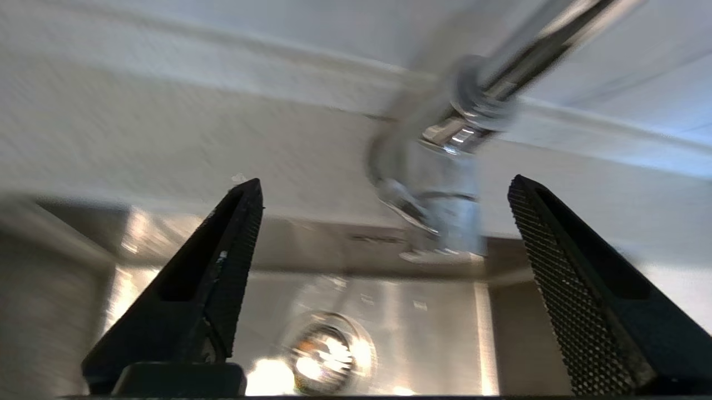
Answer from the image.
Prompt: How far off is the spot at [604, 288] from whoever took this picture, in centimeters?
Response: 7.7

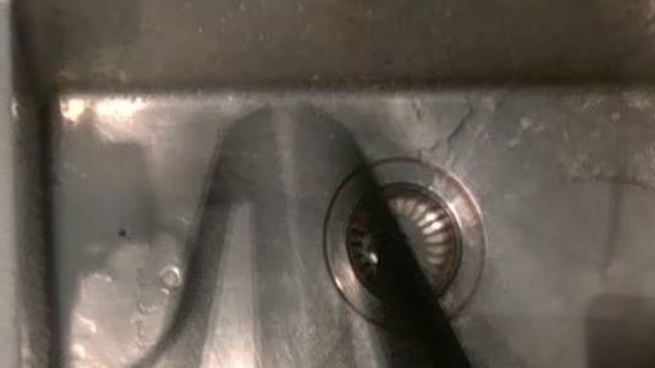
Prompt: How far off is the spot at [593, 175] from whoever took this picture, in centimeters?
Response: 62.4

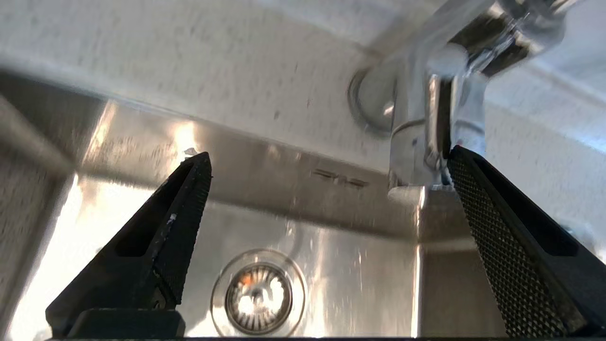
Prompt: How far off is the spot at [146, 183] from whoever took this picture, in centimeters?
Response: 34.4

